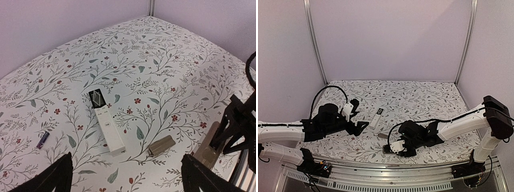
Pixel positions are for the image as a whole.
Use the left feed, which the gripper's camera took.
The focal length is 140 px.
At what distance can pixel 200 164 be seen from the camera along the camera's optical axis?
73 millimetres

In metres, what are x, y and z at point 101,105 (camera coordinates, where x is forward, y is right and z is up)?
(0.284, -0.055, -0.024)

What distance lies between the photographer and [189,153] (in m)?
0.237

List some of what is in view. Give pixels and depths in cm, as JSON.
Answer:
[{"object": "long white plastic remote", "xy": [106, 122], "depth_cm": 25.8}, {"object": "small loose taupe plastic cover", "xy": [161, 145], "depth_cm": 24.4}]

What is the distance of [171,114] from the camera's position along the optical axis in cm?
29.9

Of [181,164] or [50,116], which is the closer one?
[181,164]

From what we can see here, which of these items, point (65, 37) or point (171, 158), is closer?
point (171, 158)

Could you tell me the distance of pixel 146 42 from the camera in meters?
0.511

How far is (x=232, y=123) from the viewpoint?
0.178 meters

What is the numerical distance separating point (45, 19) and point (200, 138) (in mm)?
636

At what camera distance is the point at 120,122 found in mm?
287

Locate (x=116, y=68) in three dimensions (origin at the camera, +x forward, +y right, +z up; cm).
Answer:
(40.2, -3.1, 7.6)

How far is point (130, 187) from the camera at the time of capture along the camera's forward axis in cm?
20.0

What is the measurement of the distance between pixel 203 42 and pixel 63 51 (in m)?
0.617

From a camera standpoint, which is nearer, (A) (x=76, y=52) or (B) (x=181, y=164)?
(B) (x=181, y=164)

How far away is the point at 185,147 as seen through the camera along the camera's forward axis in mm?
247

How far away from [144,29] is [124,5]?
19.1 cm

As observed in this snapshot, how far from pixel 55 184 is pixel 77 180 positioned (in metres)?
0.178
